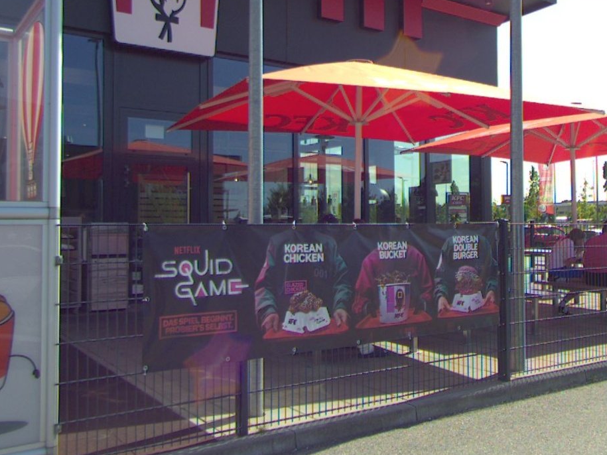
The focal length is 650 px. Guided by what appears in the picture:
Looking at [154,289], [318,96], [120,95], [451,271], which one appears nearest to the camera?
[154,289]

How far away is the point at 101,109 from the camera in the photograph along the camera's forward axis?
33.8 ft

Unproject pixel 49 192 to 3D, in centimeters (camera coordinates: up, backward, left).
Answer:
(18, -351, 133)

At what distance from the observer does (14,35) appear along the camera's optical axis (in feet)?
14.8

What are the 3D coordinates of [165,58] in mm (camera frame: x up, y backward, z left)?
(2686, -10846, 2267)

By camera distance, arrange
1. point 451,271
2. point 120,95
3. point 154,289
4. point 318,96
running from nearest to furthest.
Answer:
point 154,289 → point 451,271 → point 318,96 → point 120,95

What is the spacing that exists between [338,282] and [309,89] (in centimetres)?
464

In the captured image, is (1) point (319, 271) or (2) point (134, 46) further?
(2) point (134, 46)

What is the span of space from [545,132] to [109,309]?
7.25 metres

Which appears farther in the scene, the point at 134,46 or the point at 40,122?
the point at 134,46

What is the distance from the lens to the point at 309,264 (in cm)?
437

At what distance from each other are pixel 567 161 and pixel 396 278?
6792 mm

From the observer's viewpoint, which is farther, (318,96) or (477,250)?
(318,96)

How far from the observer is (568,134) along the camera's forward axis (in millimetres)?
10113

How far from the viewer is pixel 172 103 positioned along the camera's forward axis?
430 inches

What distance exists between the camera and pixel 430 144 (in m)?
11.3

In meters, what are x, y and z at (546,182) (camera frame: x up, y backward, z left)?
(3.23, -47.89, -18.18)

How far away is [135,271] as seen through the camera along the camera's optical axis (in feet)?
12.1

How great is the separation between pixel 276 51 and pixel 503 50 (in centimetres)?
691

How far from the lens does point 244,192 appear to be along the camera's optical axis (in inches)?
172

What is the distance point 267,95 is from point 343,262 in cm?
461

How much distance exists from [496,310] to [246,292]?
2290 mm

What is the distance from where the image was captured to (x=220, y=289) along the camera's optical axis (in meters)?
4.00
